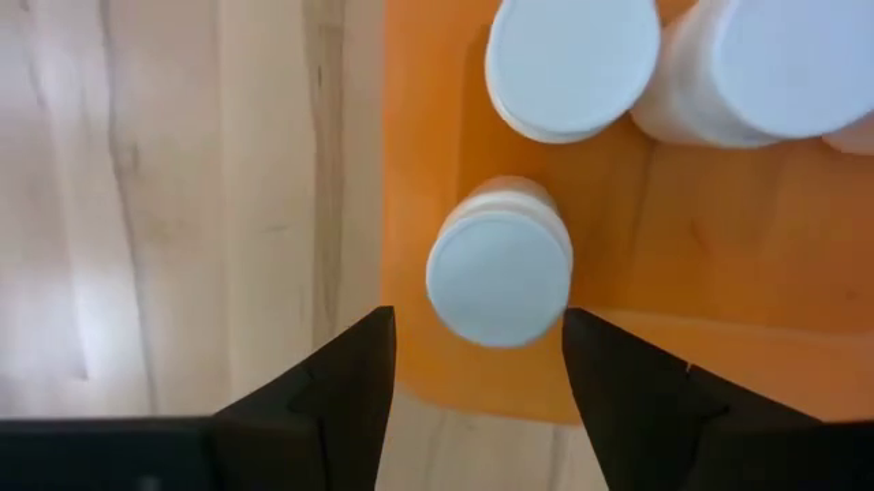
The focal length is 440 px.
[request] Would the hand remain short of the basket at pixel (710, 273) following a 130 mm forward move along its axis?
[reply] no
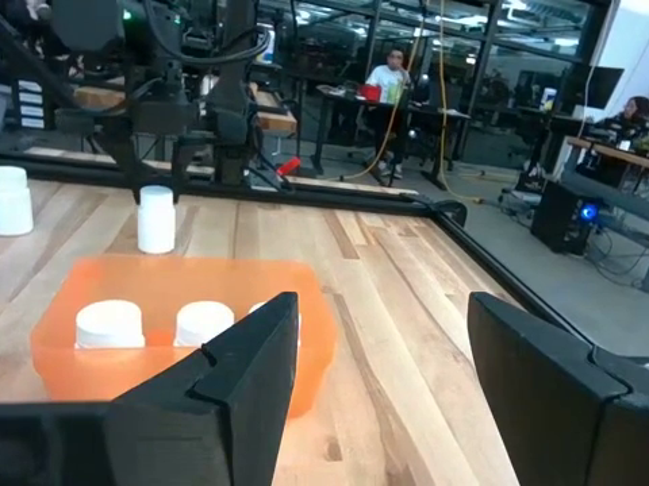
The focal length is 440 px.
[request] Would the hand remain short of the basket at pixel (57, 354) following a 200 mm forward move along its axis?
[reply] no
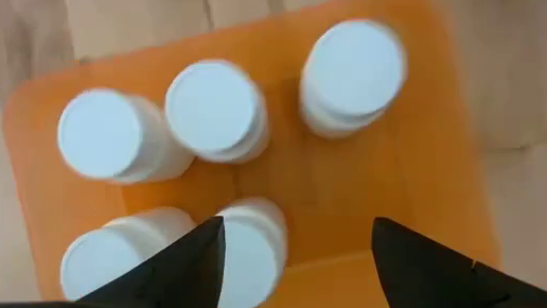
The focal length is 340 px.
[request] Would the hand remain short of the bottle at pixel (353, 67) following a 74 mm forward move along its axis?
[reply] no
